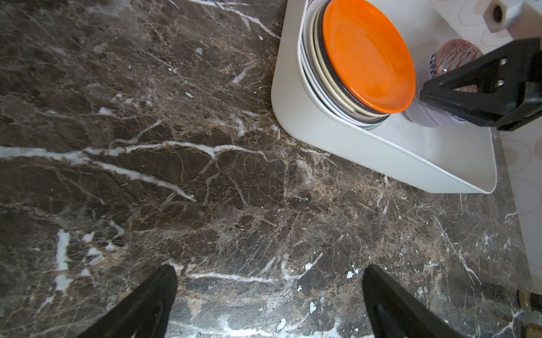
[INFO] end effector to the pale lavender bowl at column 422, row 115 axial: 24 centimetres
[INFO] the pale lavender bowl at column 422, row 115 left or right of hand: Right
